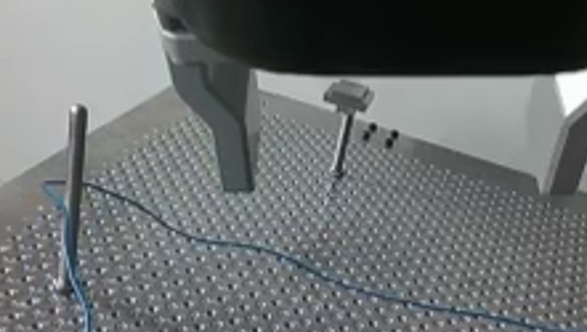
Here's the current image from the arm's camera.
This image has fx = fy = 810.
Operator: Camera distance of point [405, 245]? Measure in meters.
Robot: Depth: 0.785 meters.
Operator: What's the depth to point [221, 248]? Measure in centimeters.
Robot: The depth is 73.1 centimeters.
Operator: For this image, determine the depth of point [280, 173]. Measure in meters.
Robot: About 0.868 meters from the camera.
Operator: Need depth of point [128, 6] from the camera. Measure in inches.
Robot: Maybe 63.5 inches.
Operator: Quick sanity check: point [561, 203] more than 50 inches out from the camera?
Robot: no
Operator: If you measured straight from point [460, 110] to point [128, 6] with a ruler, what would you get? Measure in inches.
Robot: Approximately 27.0 inches.
